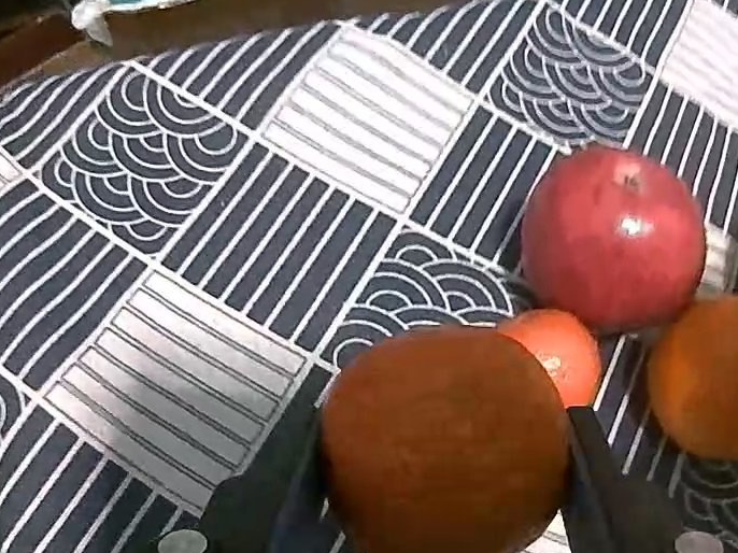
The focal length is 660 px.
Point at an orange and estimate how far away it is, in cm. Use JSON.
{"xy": [729, 367], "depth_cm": 21.5}
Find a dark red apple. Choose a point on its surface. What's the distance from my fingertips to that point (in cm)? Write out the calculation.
Where the fingertips would meet: at (434, 422), depth: about 13.1 cm
Dark red apple: at (610, 221), depth: about 22.4 cm
Ahead = object depth - fingertip depth = 22.4 - 13.1 = 9.3 cm
Right of the fingertips: about 6.1 cm
Down from the fingertips: about -4.5 cm
Distance = sqrt(ahead^2 + right^2 + down^2) = sqrt(9.3^2 + 6.1^2 + (-4.5)^2) = 12.0 cm
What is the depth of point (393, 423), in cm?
9.7
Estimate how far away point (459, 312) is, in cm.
26.6
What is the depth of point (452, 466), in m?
0.093
